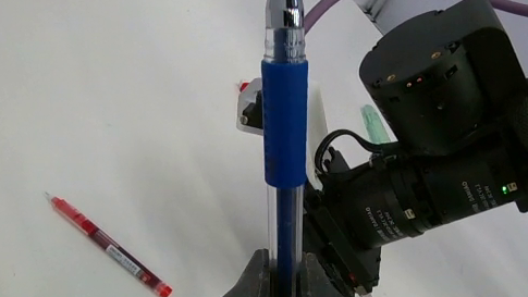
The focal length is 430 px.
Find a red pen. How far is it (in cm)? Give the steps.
Location: (131, 263)
Edges: (46, 193), (168, 295)
Span in pixels = √((168 − 46)² + (295 − 193)²) = 159 px
Actual span ≈ 12.5 cm
Depth = focal length × actual span / span in pixels = 430 × 12.5 / 159 = 33.8 cm
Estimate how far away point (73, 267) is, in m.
0.302
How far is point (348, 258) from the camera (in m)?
0.280
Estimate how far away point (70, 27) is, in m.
0.448
